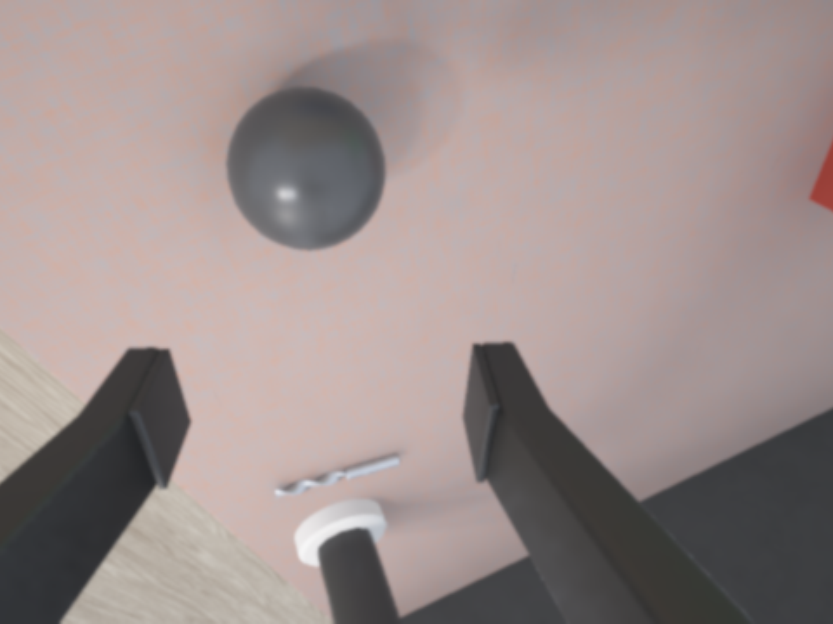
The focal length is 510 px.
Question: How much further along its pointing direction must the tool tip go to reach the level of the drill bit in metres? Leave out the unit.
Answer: 0.193

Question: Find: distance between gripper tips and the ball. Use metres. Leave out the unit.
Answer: 0.096

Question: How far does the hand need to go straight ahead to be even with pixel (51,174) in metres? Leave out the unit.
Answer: 0.124

